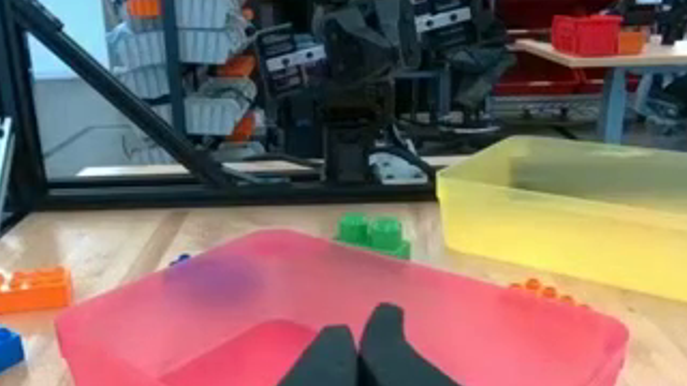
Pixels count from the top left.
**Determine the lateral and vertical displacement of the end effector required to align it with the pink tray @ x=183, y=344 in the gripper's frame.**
2.9 in left, 6.8 in down

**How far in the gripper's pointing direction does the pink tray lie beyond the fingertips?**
12.0 in

